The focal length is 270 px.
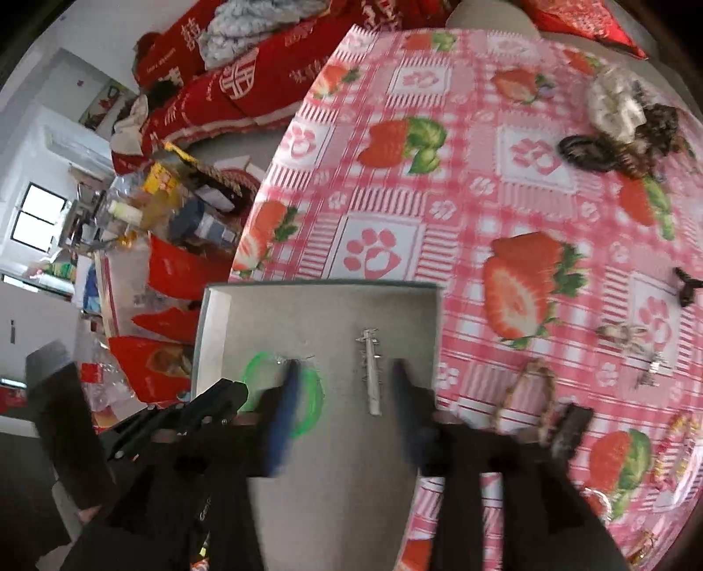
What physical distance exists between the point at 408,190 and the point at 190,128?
1.681 meters

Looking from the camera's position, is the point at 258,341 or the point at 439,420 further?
the point at 258,341

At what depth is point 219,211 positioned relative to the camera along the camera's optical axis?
1.867 ft

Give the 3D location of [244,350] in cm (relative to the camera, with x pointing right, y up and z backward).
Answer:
(-9.6, -4.8, -24.2)

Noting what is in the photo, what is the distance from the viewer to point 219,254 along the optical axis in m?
0.546

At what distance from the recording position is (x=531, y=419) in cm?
13.7

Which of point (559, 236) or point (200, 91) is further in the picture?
point (200, 91)

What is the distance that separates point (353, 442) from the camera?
7.03 inches

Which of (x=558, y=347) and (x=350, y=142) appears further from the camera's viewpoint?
(x=350, y=142)

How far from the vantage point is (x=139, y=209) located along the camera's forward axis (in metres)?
0.621

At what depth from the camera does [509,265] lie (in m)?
0.166

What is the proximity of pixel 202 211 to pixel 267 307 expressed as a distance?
0.366 m

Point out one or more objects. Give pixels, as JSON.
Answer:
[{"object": "bright window", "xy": [39, 219]}]

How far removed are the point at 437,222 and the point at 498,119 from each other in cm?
14.0

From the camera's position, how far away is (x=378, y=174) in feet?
0.749

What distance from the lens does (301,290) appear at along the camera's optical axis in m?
0.205

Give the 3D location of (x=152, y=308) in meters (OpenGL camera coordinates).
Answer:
(-0.446, -0.019, -0.512)

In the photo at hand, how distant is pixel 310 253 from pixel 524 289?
0.587 ft
